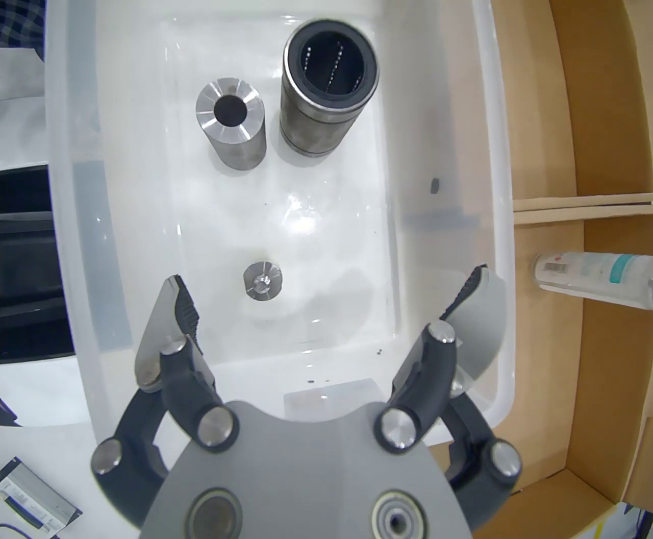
- Any idea how wide the small stud is?
- 2.3 centimeters, roughly.
- Compute the norm of the vector from the small stud at (262,281) to the steel sleeve at (233,125).
- roughly 9.3 centimeters
